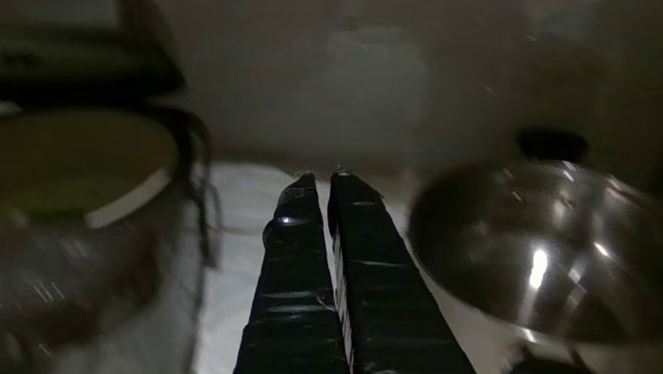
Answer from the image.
Okay, the surface at (627,98) versus the surface at (658,241): which one's closer to the camera? Answer in a sentence.
=> Of the two, the surface at (627,98) and the surface at (658,241), the one nearest the camera is the surface at (658,241).
Okay, the surface at (34,266) versus the surface at (269,23): which one's closer to the camera? Answer in a sentence.
=> Of the two, the surface at (34,266) and the surface at (269,23), the one nearest the camera is the surface at (34,266).
how far between the surface at (443,88) and the surface at (456,60)
Answer in a sentence.
=> The Euclidean distance from the surface at (443,88) to the surface at (456,60) measures 1.4 inches.
Is the surface at (456,60) less than 57 inches away from where the picture was taken? Write 1 for yes and 0 for no.
=> 1
What distance separates the surface at (658,57) from the camera? Answer in a sentence.
=> The estimated depth of the surface at (658,57) from the camera is 23.3 inches.
What's the distance to the surface at (443,88) from the camera position? Answer in a sentence.
=> The surface at (443,88) has a depth from the camera of 26.0 inches.
How far apart, point to point, are the surface at (34,266) and the surface at (269,23)? Answer in a sentence.
=> The segment joining the surface at (34,266) and the surface at (269,23) has a length of 16.6 inches.
